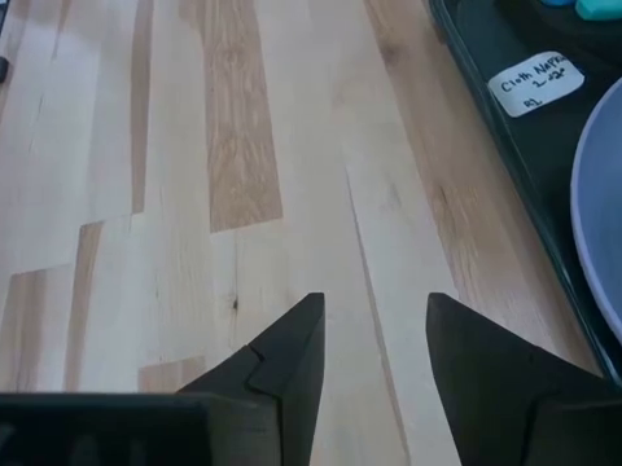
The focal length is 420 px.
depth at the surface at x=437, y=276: 22 centimeters.
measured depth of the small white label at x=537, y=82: 25 centimeters.
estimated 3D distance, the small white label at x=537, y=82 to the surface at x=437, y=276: 15 centimeters.
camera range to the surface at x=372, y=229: 24 centimeters.
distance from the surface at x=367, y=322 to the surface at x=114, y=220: 18 centimeters.
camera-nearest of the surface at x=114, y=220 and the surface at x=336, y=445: The surface at x=336, y=445.
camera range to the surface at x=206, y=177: 29 centimeters.
